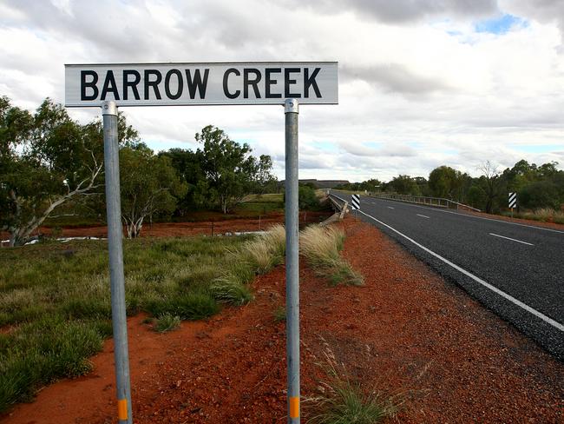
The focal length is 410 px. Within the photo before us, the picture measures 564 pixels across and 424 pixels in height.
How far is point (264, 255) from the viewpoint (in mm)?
9391

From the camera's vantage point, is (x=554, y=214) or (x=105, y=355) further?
(x=554, y=214)

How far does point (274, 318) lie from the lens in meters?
5.73

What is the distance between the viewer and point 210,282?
291 inches

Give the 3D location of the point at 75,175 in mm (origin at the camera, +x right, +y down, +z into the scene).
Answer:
(-10318, -1839, 20344)

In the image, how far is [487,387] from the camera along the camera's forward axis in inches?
143

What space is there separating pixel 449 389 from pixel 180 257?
9.90 m

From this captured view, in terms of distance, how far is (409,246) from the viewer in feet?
40.4

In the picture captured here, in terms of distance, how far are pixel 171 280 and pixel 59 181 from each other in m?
14.9

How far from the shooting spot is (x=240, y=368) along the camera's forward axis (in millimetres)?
4234

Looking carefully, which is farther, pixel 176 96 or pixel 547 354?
pixel 547 354

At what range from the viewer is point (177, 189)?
34.3 meters

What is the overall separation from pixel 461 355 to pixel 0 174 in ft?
67.1

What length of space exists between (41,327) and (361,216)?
69.4ft

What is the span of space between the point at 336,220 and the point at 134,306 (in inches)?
657

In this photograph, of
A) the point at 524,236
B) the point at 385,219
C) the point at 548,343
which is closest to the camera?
the point at 548,343

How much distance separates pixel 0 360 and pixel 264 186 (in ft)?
170

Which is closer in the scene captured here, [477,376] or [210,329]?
[477,376]

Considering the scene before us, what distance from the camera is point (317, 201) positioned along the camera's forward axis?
54.2 meters

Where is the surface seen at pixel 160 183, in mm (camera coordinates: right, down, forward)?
(-9947, -2318, 33531)

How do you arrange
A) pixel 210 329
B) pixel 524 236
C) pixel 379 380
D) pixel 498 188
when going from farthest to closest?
pixel 498 188 > pixel 524 236 > pixel 210 329 > pixel 379 380

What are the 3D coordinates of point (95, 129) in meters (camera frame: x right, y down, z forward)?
(-9.69, -4.29, 21.14)

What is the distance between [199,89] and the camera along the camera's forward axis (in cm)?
236
